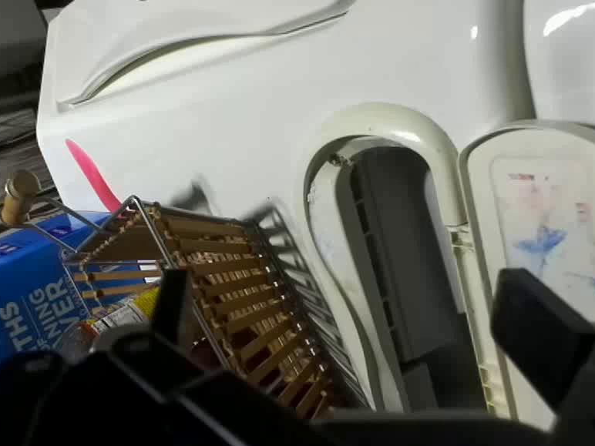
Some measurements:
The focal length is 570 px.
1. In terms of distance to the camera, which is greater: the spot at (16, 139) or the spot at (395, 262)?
The spot at (16, 139)
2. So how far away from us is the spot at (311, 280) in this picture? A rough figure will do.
447 mm
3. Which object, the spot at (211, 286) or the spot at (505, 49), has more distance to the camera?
The spot at (211, 286)
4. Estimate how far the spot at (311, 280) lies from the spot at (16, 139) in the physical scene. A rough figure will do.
1894 mm
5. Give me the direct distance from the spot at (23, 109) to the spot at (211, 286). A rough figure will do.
1879 mm
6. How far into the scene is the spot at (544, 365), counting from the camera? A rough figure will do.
141 mm
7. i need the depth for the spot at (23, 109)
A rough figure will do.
1960 mm
